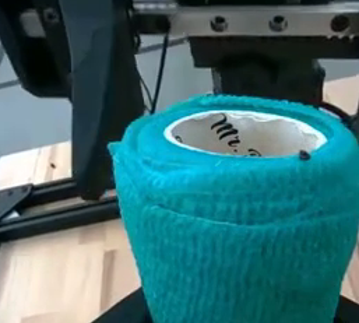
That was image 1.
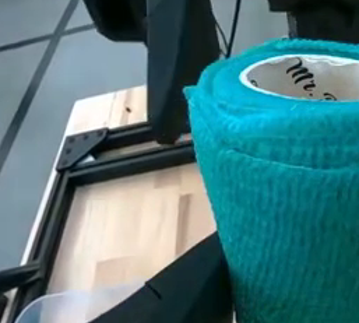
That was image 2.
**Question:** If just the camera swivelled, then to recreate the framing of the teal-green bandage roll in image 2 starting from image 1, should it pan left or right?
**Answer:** Left

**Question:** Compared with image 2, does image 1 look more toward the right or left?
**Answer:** Right

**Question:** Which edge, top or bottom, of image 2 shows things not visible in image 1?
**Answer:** Bottom

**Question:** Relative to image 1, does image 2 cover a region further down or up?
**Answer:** Down

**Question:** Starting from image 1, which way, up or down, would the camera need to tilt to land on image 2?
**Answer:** Down

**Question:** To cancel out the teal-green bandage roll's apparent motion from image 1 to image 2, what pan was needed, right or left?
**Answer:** Right

